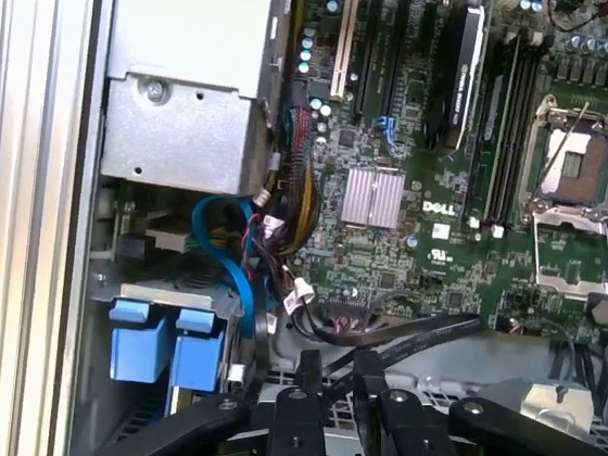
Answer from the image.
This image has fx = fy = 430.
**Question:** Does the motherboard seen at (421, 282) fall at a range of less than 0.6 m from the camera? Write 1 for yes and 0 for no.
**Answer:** 1

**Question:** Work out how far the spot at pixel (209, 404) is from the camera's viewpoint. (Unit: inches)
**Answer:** 4.3 in

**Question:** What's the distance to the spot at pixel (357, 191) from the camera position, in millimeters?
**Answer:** 329 mm

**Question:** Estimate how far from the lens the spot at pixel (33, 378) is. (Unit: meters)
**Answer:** 0.190 m

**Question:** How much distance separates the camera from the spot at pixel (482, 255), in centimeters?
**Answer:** 34.5 cm

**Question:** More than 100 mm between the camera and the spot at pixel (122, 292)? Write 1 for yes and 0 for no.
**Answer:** 1

